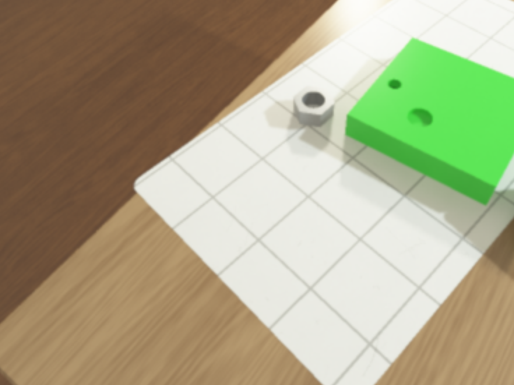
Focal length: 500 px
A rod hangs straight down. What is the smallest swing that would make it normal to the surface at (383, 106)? About 0 degrees.
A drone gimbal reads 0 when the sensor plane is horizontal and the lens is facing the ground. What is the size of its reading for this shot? About 33 degrees.
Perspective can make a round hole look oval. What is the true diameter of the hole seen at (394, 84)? About 0.5 inches.
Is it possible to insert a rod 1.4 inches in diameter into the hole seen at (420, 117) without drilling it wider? Nope.
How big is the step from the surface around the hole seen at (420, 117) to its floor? About 0.2 inches.
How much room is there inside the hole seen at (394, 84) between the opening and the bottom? About 0.4 inches.
